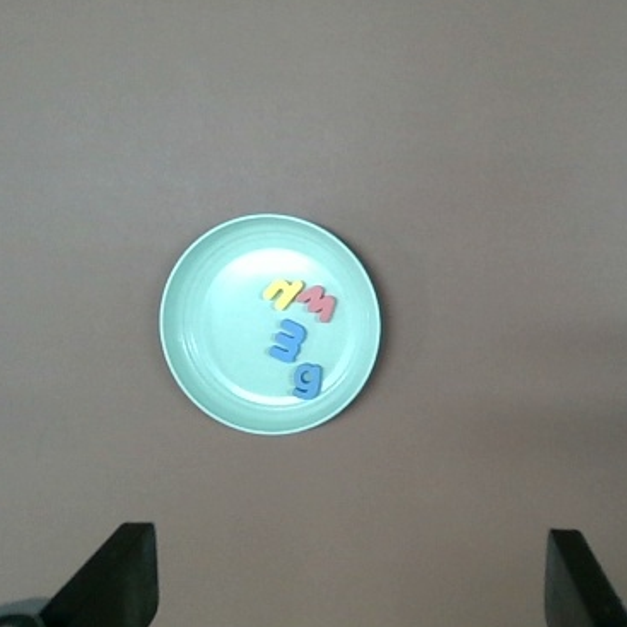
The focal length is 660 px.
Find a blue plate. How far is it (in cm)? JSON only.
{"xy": [270, 322], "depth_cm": 61.0}
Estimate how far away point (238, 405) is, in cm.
61.1
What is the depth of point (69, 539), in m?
0.643
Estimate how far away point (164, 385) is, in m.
0.625
